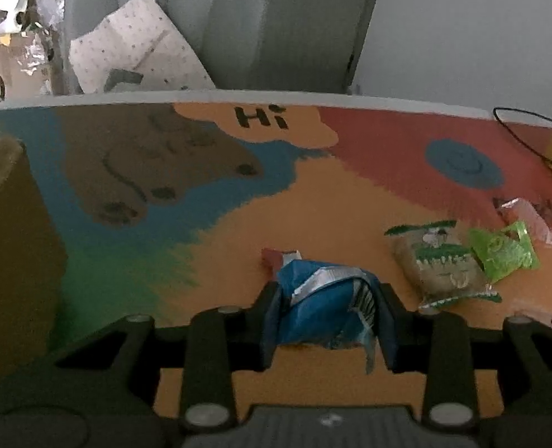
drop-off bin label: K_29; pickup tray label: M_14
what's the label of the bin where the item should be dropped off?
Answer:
K_29
Next: point (510, 339) or point (309, 26), which is closer to the camera?
Answer:
Looks like point (510, 339).
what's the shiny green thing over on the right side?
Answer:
it looks like a small wrapped snack or candy in a green wrapper.
which is deeper the blue packet at (320, 301) or point (300, 401)
Answer:
I think point (300, 401).
How far into the scene is point (315, 21), counting from the camera?
Answer:
The depth is 1767 millimeters.
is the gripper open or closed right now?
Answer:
it's partly open, with a gap between its two black fingers.
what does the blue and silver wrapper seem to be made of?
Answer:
shiny plastic or foil
